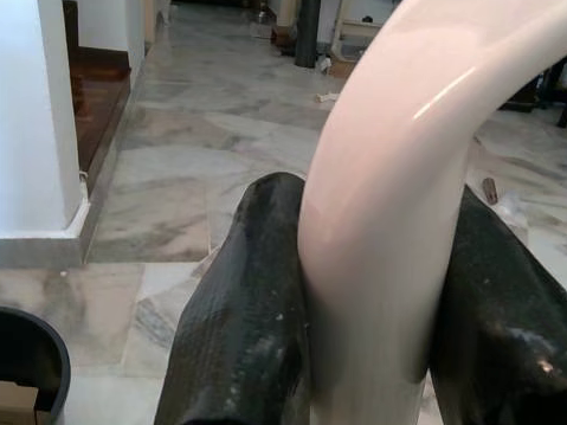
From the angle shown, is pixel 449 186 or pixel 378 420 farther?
pixel 378 420

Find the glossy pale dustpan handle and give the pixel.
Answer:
[416,185]

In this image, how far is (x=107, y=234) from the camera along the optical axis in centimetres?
117.7

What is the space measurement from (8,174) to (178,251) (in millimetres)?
401

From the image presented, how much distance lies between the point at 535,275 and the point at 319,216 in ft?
0.099

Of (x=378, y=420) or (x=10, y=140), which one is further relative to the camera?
(x=10, y=140)

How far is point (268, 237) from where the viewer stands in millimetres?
64

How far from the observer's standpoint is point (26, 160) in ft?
3.091

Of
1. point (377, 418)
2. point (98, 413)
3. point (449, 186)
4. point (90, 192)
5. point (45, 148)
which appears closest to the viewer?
point (449, 186)

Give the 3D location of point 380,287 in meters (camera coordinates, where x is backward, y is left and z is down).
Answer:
(-0.060, -0.013, 0.010)

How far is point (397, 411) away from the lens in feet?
0.255

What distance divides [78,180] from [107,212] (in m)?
0.201

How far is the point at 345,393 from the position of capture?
73mm

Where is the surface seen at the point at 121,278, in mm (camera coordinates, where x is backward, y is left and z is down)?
(-1056, 361, 147)

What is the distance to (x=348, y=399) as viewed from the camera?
0.074 metres

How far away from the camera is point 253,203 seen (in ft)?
0.242

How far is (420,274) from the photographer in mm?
60

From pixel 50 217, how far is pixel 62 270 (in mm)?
126
